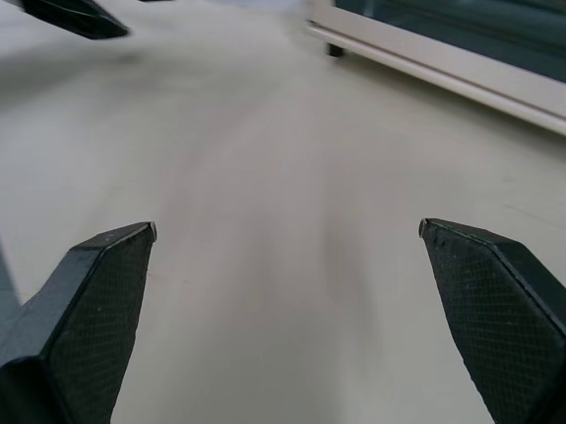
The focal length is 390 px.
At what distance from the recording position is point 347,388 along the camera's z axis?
5.98 inches

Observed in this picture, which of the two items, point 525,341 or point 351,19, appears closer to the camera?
point 525,341

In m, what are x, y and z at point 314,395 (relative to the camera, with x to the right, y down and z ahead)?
(0.012, 0.071, 0.150)

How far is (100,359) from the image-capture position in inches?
2.64

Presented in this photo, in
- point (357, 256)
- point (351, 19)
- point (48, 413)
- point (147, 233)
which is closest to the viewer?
point (48, 413)

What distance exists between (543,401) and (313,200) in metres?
0.172

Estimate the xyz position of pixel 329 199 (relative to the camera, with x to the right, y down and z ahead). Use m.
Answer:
(0.027, -0.008, 0.229)

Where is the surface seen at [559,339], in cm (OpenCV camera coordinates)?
(4.1, 1.9, 5.8)

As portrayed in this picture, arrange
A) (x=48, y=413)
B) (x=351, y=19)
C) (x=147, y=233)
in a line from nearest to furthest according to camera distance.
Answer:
(x=48, y=413) < (x=147, y=233) < (x=351, y=19)

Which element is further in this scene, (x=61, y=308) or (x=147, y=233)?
(x=147, y=233)

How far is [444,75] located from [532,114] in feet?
0.219

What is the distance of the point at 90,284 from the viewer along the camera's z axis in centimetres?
6.5

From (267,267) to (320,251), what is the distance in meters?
0.029

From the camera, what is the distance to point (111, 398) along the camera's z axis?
0.071 m

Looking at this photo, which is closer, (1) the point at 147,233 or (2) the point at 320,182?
(1) the point at 147,233

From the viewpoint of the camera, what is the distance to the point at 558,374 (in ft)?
0.192

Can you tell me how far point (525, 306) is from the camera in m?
0.065

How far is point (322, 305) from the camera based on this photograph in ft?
0.593

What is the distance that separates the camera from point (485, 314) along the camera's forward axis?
75mm

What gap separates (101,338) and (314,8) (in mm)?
327

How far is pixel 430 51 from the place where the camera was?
0.950 ft

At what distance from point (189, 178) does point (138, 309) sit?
157 millimetres
